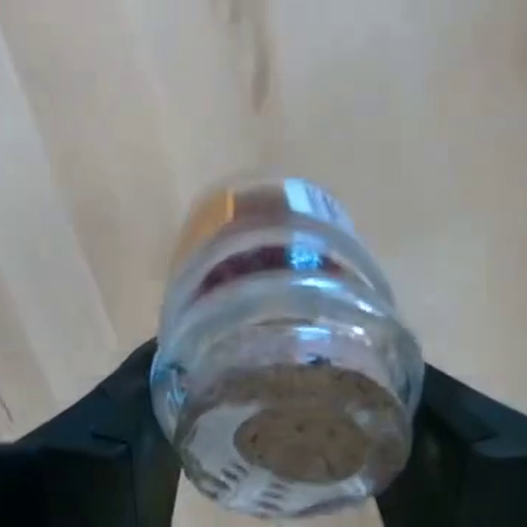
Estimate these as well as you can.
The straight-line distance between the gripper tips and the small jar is 5.0 centimetres.
